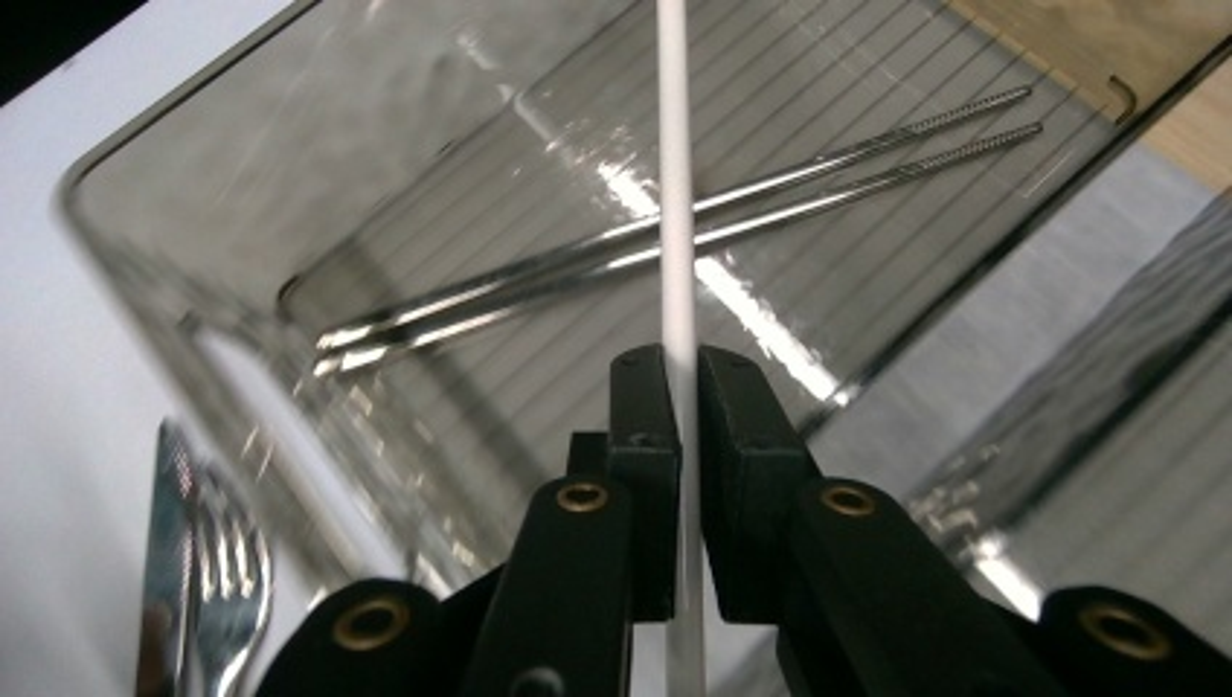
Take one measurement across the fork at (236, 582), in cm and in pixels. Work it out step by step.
Real span ≈ 2.2 cm
Edges: (199, 582), (269, 583)
Span in the image = √((269 − 199)² + (583 − 582)²) = 70 px
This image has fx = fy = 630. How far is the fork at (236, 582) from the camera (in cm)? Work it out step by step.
Distance = focal length × real span ÷ span in the image = 630 × 2.2 ÷ 70 = 19.8 cm
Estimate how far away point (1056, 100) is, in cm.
20.0
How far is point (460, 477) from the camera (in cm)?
19.3
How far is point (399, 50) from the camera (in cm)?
18.0
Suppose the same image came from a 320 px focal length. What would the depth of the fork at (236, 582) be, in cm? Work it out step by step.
Distance = focal length × real span ÷ span in the image = 320 × 2.2 ÷ 70 = 10.1 cm
